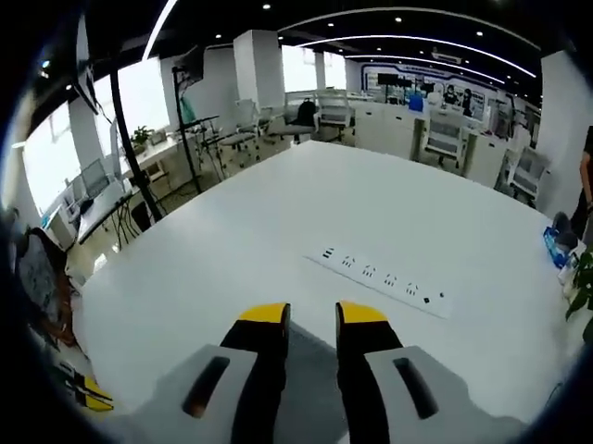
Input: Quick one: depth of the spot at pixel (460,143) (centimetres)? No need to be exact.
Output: 159 centimetres
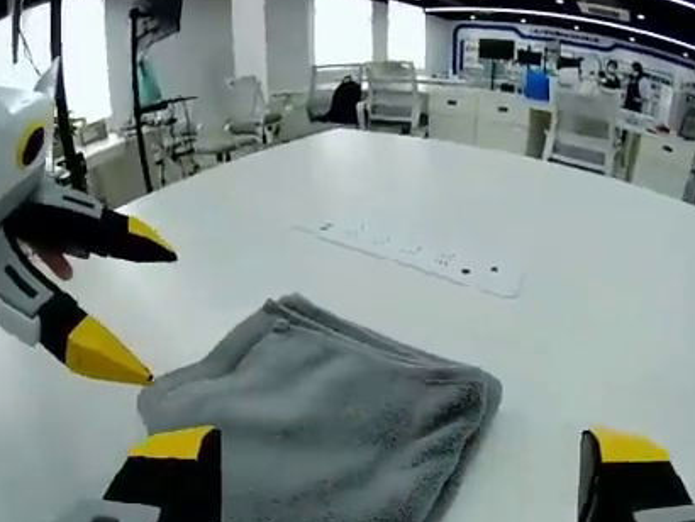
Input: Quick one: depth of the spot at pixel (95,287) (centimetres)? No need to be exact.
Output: 40 centimetres
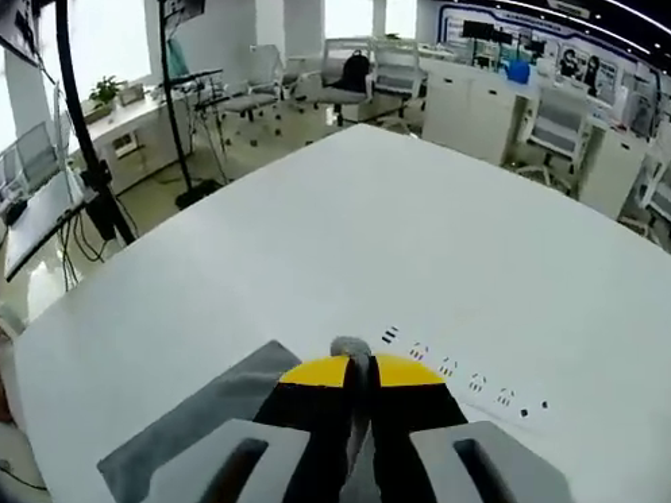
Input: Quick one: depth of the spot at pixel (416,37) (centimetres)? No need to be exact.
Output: 493 centimetres
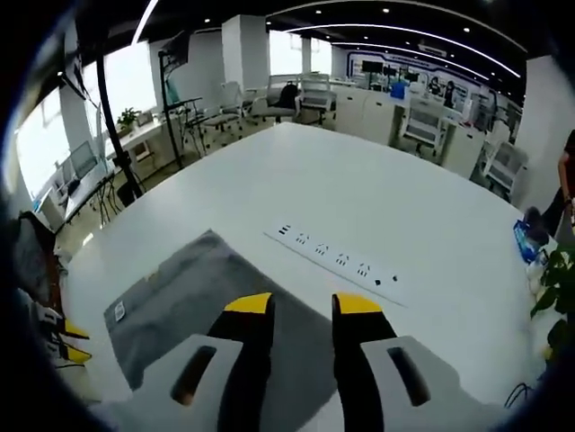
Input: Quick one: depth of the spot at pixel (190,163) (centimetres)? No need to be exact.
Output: 227 centimetres
